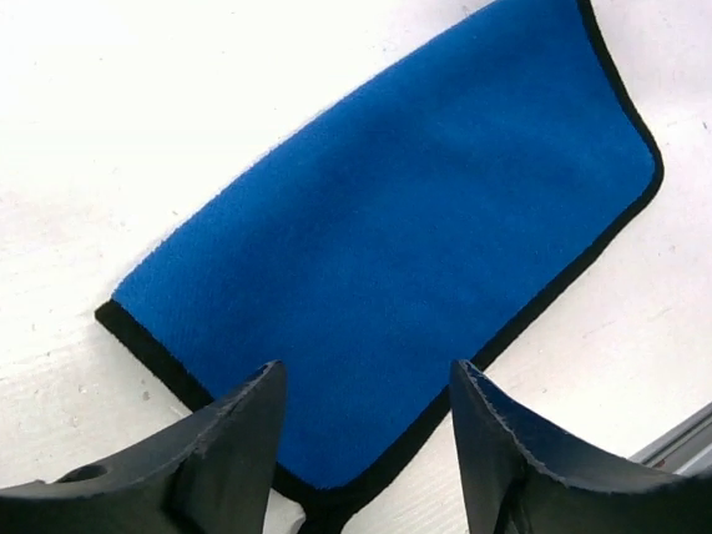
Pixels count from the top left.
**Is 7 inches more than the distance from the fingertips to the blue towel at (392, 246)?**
Yes.

